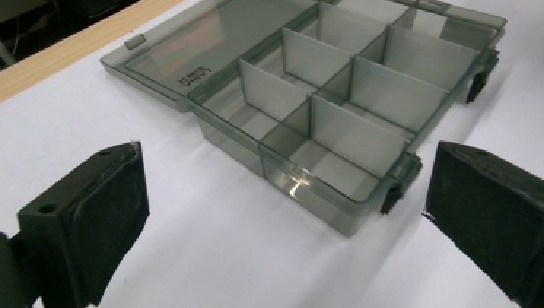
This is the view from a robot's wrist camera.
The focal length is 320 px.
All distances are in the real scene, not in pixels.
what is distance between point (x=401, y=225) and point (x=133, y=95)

approx. 23.3 cm

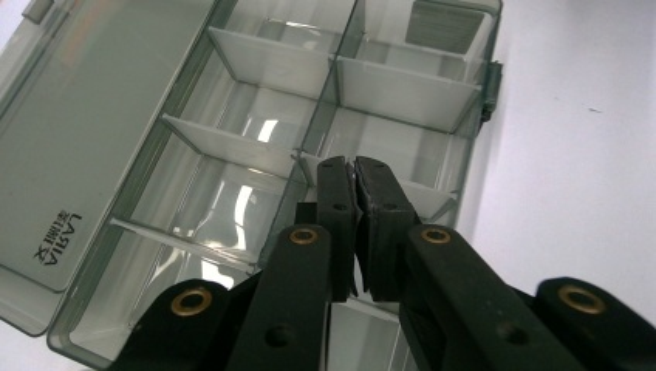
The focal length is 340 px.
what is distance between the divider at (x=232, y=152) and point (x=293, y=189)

approx. 4.1 cm

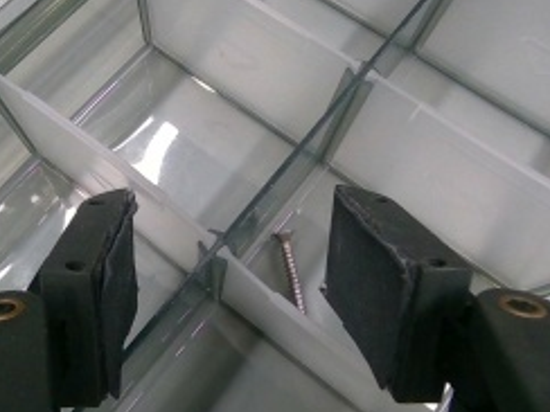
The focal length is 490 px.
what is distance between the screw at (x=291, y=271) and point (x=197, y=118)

approx. 5.2 cm

